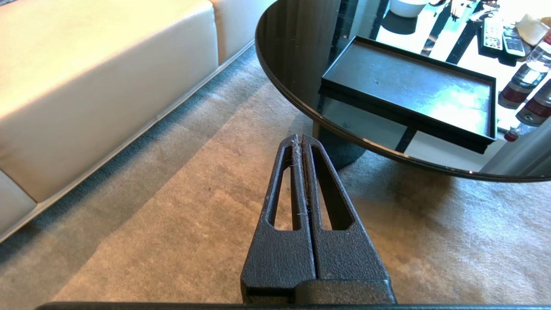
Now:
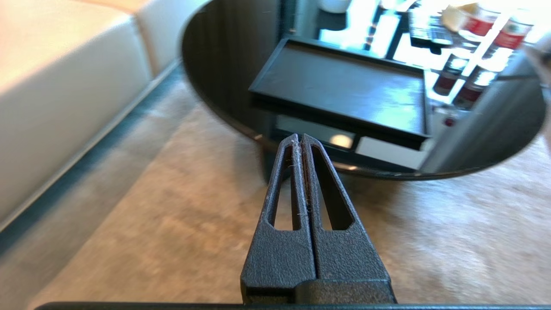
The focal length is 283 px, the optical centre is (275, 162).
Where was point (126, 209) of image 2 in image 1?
[184, 178]
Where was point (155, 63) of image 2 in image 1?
[223, 51]
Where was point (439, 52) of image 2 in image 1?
[512, 63]
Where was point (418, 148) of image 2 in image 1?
[481, 151]
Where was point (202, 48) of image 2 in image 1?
[277, 37]
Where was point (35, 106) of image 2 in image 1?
[128, 74]
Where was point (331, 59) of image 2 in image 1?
[398, 58]
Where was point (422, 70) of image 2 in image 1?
[493, 79]
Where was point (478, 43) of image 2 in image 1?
out of view
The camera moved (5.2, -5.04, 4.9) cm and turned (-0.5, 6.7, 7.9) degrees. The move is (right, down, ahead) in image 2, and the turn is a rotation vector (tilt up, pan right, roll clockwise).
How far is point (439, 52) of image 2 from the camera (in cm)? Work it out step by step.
Same point in image 1: (512, 63)
Lens distortion: small
Without the rotation = (512, 63) rotated by (0.5, -6.7, -7.9) degrees = (447, 41)
Parallax in y = 41 - 52 = -11 px
Pixels from centre = 41 - 162 = -121 px
Depth = (focal length · move down - pixels from centre · move ahead) / parallax = (283 · (-5.04) - (-121) · 4.9) / (-11) = (-1426.32 - (-592.9)) / (-11) = -833.42 / (-11) = 75.8 cm
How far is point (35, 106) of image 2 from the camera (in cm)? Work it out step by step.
Same point in image 1: (128, 74)
Lens distortion: small
Without the rotation = (128, 74) rotated by (0.5, -6.7, -7.9) degrees = (71, 90)
Parallax in x = 71 - 35 = 36 px
Pixels from centre = 71 - 275 = -204 px
Depth = (focal length · move right - pixels from centre · move ahead) / parallax = (283 · 5.2 - (-204) · 4.9) / 36 = (1471.6 - (-999.6)) / 36 = 2471.2 / 36 = 68.6 cm
